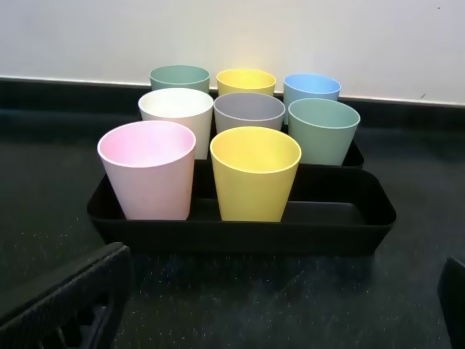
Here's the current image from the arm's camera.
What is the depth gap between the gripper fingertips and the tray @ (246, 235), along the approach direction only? 0.144m or so.
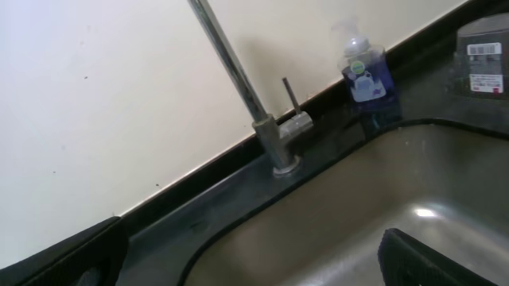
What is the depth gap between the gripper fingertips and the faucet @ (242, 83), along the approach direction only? 0.326m or so.
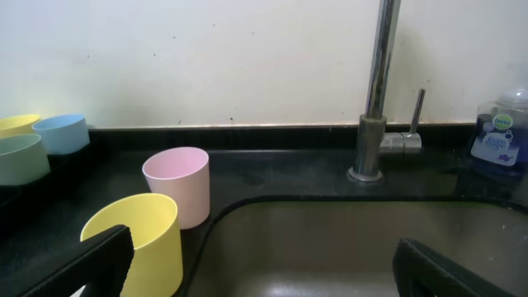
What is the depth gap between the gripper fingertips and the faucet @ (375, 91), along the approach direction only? 0.303m or so.
